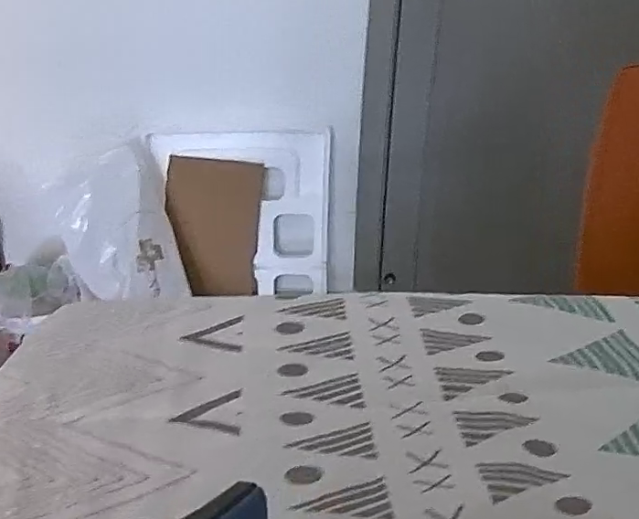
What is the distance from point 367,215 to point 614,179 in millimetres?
1108

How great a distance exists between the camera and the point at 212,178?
5.459ft

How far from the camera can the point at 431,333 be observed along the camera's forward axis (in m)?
0.454

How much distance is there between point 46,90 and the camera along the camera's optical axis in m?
1.624

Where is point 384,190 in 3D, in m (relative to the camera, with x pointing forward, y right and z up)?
(1.726, 0.162, 0.176)

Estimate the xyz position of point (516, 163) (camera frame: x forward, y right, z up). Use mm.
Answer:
(1682, 494, 253)

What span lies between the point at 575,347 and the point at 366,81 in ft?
4.185

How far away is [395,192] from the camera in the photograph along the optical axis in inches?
67.84

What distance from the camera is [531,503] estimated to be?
0.980 feet

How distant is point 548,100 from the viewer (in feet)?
5.291

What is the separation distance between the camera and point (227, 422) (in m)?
0.372

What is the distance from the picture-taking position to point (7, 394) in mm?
397

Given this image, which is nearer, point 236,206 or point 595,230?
point 595,230

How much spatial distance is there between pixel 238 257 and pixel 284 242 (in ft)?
0.411

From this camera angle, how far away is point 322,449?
349 millimetres

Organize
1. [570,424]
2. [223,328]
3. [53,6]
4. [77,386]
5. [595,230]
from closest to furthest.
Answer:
[570,424]
[77,386]
[223,328]
[595,230]
[53,6]

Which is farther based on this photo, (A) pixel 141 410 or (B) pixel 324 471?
(A) pixel 141 410

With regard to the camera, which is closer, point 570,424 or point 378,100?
point 570,424

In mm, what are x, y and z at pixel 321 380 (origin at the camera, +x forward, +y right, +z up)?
(409, 0, -73)

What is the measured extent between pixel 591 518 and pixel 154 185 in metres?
1.472

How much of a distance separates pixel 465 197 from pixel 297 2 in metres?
0.657

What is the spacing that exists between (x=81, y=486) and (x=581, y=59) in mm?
1586

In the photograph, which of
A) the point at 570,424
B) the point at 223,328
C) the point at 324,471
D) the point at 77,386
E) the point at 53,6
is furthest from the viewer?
the point at 53,6
